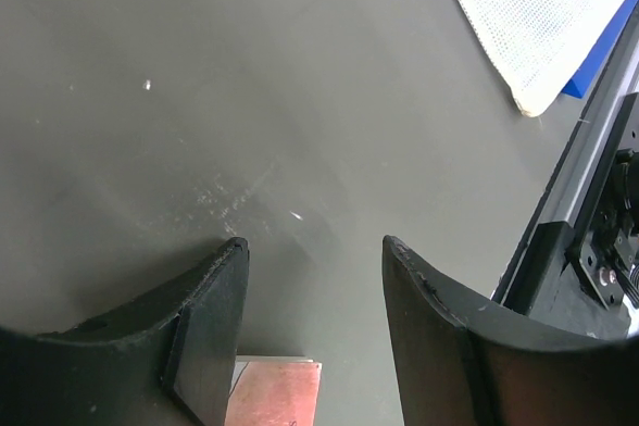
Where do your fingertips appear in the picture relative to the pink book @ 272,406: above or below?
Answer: above
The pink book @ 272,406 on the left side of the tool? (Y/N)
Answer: Y
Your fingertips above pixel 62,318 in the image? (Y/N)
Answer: Y
